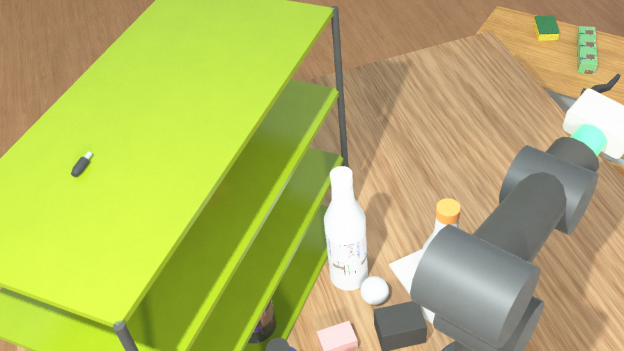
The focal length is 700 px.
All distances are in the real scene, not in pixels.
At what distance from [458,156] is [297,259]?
0.36m

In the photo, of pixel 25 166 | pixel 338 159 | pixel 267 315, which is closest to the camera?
pixel 25 166

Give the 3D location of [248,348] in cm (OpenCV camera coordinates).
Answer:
(-9.2, 25.3, 102.5)

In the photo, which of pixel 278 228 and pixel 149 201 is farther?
pixel 278 228

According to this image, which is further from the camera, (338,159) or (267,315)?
(338,159)

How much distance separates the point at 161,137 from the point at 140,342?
218 millimetres

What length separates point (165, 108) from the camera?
2.586 ft

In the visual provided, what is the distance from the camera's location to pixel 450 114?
4.420 ft

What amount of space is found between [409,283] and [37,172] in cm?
58.6

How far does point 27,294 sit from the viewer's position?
0.63m

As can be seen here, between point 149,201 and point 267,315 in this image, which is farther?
point 267,315

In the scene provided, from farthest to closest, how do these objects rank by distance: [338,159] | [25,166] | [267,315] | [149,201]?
[338,159] → [267,315] → [25,166] → [149,201]

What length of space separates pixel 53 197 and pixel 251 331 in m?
0.31

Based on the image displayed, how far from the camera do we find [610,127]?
0.96m

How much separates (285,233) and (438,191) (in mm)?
343

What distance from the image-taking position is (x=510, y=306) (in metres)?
0.65

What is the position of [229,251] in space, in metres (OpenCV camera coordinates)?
(-0.095, 0.088, 0.810)

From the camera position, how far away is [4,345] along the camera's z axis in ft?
7.00

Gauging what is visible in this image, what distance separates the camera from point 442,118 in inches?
52.86

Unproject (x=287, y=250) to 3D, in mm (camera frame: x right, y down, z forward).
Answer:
(-34, 104, 974)

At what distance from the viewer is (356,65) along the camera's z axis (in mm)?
2935

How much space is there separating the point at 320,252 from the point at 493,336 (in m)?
0.50

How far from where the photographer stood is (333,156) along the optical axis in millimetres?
1094
